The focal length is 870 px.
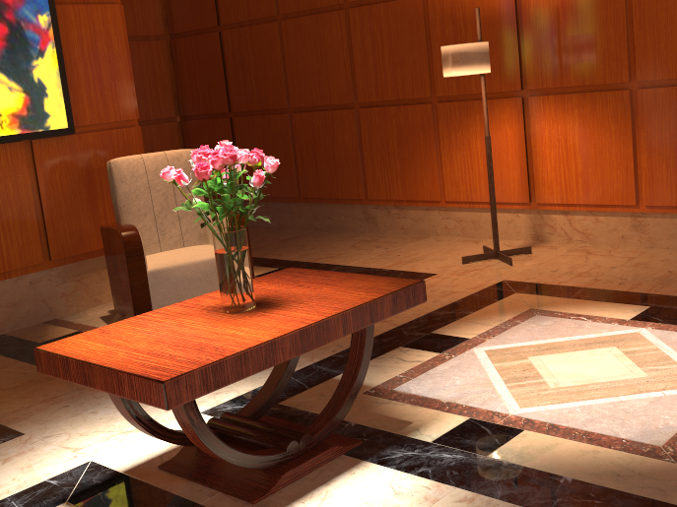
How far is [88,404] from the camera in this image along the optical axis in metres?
3.93

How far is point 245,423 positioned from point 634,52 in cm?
364

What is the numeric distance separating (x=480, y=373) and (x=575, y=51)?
2.84 m

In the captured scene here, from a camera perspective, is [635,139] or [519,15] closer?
[635,139]

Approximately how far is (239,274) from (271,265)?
344 cm

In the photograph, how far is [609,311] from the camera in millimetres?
4389

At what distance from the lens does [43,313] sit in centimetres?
552

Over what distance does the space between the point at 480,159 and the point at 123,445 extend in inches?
149

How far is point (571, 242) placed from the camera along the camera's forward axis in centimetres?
606

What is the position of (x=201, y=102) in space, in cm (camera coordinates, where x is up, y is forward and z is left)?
(146, 847, 132)

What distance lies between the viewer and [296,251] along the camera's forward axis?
6887mm

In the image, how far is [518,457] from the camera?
9.55 feet

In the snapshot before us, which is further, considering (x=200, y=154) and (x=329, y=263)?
(x=329, y=263)

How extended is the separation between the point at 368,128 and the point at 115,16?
7.34ft

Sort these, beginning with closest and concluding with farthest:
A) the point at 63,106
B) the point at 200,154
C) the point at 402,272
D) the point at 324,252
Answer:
1. the point at 200,154
2. the point at 63,106
3. the point at 402,272
4. the point at 324,252

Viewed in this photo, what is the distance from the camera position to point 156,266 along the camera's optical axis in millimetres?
5000

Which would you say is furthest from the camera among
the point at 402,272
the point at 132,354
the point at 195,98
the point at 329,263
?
the point at 195,98

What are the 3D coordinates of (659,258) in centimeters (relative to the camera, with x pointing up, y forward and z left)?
(-3, 535, -200)

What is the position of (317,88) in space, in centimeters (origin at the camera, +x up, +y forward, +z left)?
(140, 735, 17)

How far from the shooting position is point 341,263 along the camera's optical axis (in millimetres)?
6262

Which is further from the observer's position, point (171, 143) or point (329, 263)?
point (171, 143)

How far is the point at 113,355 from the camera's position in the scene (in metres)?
2.72

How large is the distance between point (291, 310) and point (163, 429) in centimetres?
60
